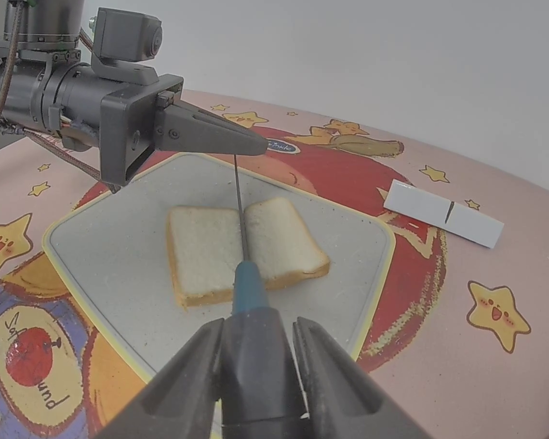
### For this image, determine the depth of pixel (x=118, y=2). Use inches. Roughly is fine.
Maybe 17 inches.

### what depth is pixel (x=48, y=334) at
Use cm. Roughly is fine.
11 centimeters or so.

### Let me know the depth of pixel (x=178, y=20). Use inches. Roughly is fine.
Around 16 inches.

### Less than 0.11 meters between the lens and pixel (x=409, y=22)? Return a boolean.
False

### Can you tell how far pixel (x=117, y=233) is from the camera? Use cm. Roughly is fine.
The depth is 18 centimeters.

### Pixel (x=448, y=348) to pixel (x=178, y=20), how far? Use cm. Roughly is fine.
Roughly 66 centimeters in a straight line.

